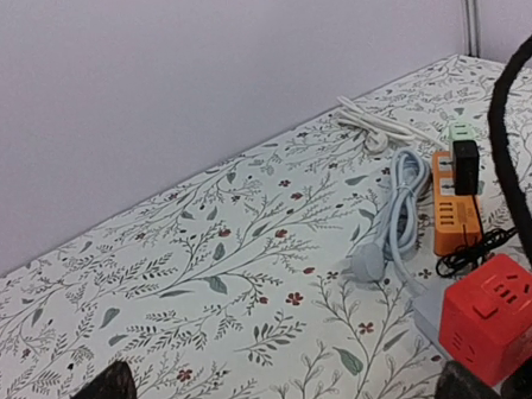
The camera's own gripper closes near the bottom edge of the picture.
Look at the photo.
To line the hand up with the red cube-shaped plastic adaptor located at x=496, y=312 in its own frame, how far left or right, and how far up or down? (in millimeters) The sideways and vertical offset from the gripper's axis to the red cube-shaped plastic adaptor located at x=496, y=312 is 131 millimeters right and 79 millimeters down.
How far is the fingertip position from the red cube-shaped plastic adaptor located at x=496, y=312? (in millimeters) Around 184 millimeters to the red cube-shaped plastic adaptor located at x=496, y=312.
